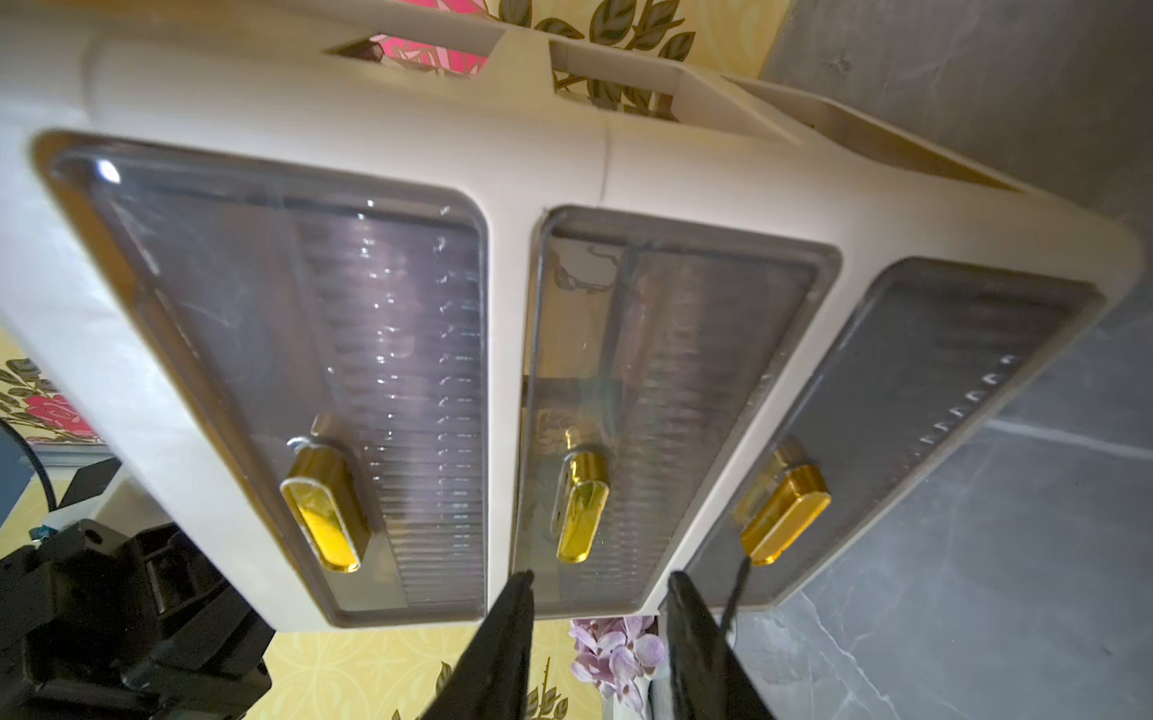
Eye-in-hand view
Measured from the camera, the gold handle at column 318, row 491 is 0.101 m away.
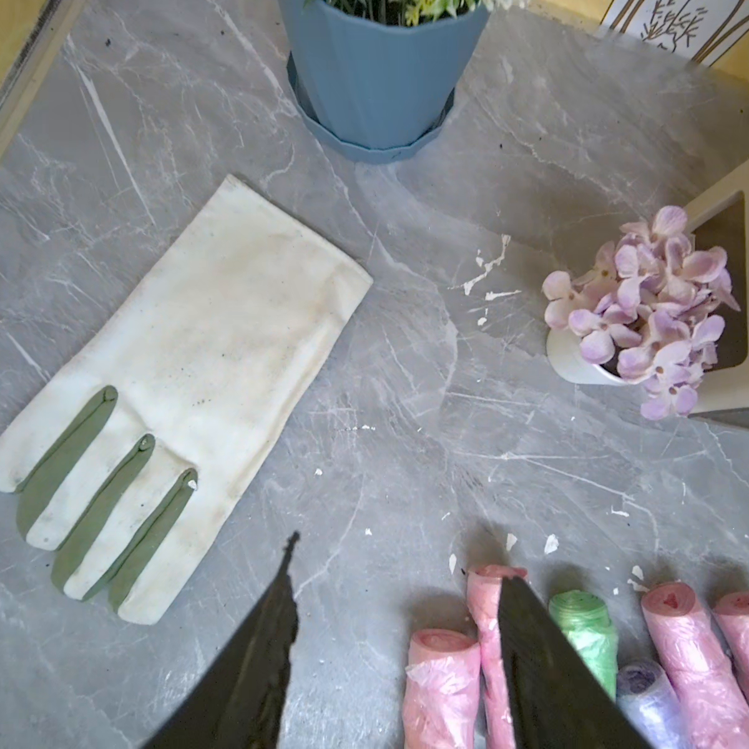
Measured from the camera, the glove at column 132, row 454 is 0.259 m away.
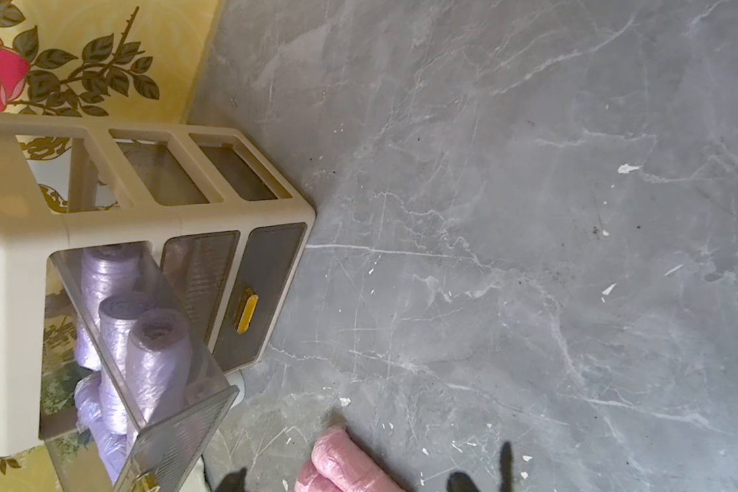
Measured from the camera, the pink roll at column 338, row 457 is 0.415 m away.
